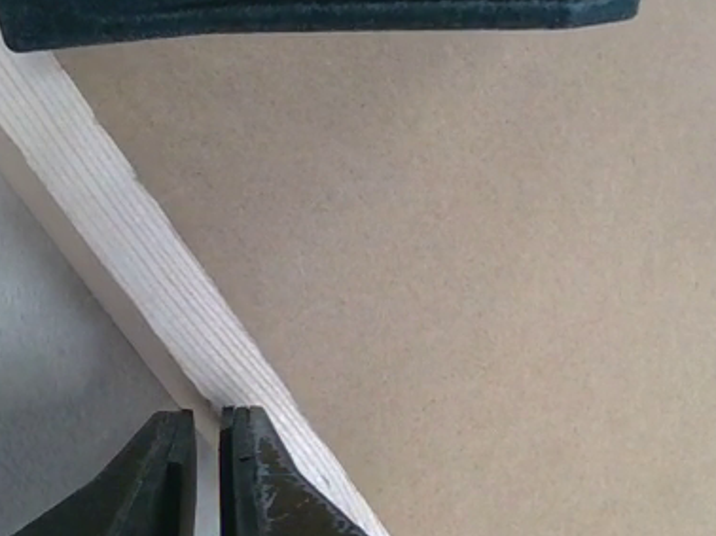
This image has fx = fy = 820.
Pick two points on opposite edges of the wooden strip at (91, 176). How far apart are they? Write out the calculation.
Actual size ≈ 1.9 cm
Edges: (39, 217), (122, 154)
Size in the image = √((122 − 39)² + (217 − 154)²) = 104 px
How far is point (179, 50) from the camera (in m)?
0.156
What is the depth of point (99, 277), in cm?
15.2
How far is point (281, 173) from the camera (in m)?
0.170
